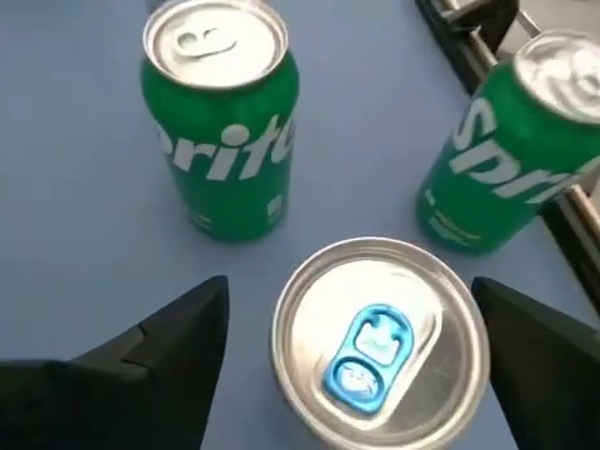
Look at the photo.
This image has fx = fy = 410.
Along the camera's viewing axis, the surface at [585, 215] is 0.260 m out.
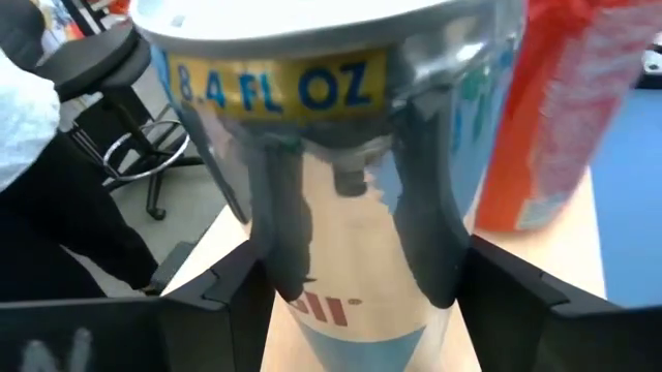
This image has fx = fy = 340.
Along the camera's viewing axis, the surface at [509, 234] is 0.158 m out.
